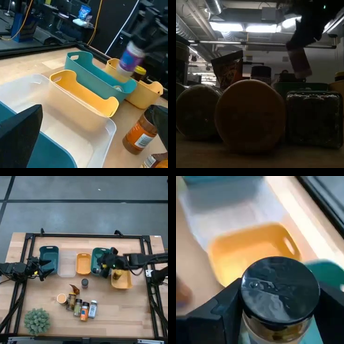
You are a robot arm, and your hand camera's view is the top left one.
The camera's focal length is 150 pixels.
[INFO] the purple label near (131, 58) left or right of hand: right
[INFO] forward fingertip travel left to the purple label near (131, 58) (millimetres): 261
